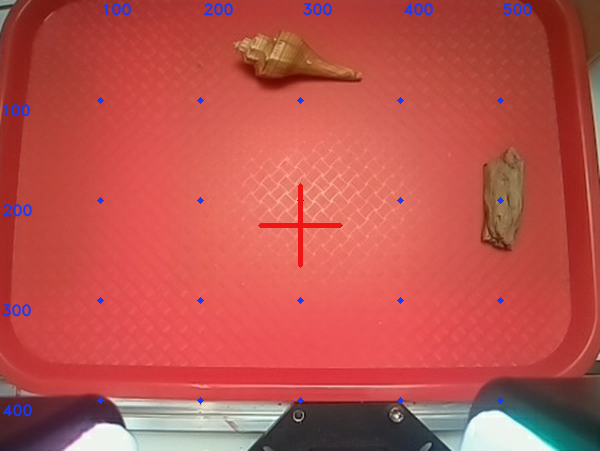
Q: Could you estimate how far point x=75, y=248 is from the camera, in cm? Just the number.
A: 33.7
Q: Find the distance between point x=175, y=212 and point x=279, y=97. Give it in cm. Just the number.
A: 12.4
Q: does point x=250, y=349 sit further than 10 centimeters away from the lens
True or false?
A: True.
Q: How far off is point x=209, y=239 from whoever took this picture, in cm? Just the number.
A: 33.9
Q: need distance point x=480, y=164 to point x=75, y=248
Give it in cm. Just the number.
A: 32.6
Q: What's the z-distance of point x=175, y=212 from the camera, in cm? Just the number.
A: 34.2
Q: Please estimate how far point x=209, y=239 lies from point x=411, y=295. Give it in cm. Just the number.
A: 15.9
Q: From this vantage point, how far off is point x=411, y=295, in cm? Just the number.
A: 33.1
